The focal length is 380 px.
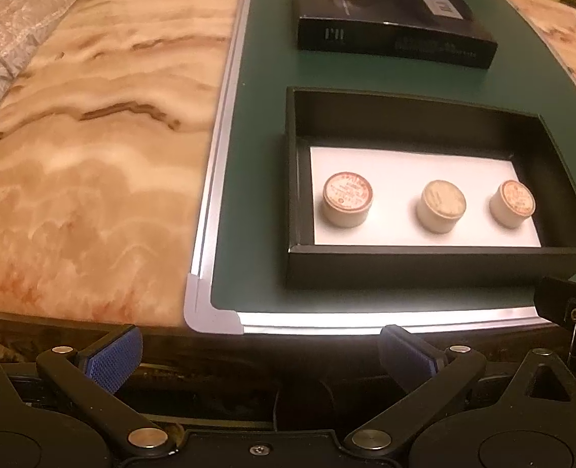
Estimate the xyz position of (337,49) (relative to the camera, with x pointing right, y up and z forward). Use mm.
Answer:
(67, 235, 443)

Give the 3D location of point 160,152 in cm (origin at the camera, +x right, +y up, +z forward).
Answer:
(-12.9, 8.4, 36.7)

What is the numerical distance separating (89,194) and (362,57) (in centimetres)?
36.4

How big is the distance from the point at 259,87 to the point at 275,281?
23.3 cm

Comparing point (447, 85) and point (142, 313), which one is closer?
point (142, 313)

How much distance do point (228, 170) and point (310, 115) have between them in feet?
0.299

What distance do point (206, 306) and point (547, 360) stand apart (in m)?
0.235

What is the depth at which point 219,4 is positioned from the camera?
54.3 centimetres

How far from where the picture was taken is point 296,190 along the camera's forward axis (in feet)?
0.847

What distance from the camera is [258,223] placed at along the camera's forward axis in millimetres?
315

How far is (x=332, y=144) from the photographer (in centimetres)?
35.7

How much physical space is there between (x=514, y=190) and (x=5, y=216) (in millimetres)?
514

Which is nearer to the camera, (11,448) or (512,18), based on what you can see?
(11,448)

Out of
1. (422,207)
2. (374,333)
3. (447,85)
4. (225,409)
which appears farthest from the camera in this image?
(225,409)

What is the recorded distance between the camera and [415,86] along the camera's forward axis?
41.9cm

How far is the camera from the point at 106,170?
0.354 m

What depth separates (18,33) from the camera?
747mm

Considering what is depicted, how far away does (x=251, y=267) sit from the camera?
0.961 ft

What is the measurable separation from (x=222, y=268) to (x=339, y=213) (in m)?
0.100

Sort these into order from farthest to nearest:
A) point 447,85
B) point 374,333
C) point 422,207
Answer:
1. point 447,85
2. point 422,207
3. point 374,333

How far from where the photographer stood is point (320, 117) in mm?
339

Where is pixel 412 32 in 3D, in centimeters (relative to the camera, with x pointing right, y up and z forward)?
(16.2, 25.4, 41.5)
